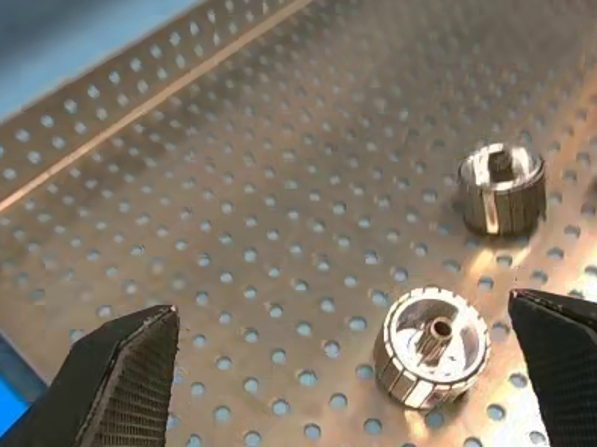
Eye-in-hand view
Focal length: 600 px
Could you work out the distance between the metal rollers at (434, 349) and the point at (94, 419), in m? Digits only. 0.158
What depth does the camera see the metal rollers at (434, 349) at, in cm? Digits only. 20.7
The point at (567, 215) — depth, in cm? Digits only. 25.6
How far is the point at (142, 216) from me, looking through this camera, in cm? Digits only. 28.7
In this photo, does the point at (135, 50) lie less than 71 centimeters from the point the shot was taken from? yes
